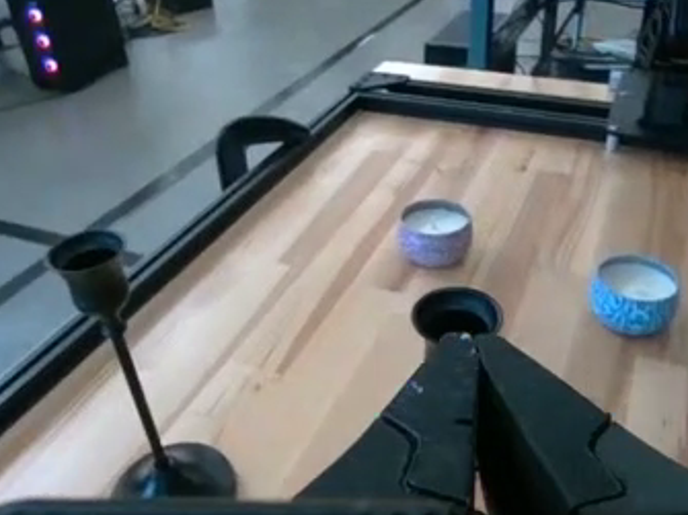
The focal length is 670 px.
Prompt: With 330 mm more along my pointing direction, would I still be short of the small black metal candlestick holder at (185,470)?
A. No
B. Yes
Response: A.

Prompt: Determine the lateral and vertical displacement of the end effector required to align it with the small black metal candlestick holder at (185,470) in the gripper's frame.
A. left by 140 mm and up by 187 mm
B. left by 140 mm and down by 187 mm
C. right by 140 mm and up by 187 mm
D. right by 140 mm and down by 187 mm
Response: B.

